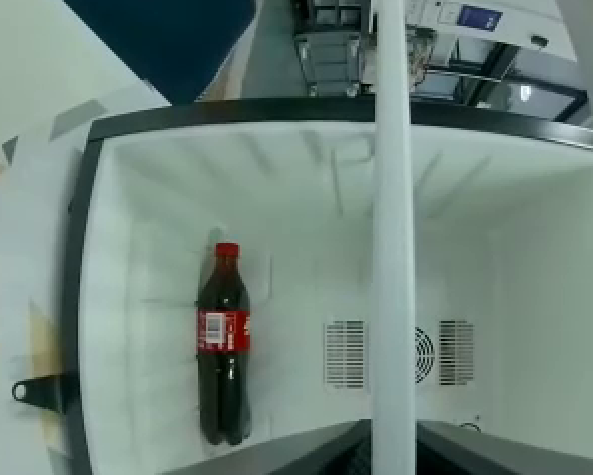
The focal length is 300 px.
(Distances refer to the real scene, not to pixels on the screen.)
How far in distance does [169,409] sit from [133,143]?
24.3cm

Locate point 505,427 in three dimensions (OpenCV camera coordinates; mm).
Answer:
(249, 237, 267)

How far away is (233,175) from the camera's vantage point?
267 millimetres

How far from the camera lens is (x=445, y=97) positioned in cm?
439.4

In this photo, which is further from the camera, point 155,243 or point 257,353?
point 257,353

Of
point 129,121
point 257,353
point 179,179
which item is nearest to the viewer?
point 129,121

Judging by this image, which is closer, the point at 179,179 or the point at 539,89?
the point at 179,179

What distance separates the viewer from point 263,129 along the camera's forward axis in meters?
0.206

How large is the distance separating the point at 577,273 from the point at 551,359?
3.59 inches

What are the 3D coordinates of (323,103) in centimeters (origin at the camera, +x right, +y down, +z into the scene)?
(1.5, -9.1, 20.1)

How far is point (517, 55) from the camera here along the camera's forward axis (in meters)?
3.066

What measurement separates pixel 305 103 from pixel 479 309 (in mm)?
317

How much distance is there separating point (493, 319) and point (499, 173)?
0.705 feet

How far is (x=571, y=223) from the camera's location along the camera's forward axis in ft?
0.620

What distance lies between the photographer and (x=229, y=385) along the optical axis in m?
0.325

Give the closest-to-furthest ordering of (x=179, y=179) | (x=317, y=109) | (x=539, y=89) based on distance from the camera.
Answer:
1. (x=317, y=109)
2. (x=179, y=179)
3. (x=539, y=89)

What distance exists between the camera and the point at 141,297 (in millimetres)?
267

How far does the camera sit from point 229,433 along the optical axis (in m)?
0.312

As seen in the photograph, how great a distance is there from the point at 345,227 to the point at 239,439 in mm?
288

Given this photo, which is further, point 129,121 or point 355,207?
point 355,207

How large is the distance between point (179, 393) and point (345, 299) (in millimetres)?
219

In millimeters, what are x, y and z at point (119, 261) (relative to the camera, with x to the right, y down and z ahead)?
(-146, 16, 246)

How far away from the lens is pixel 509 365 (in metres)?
0.280
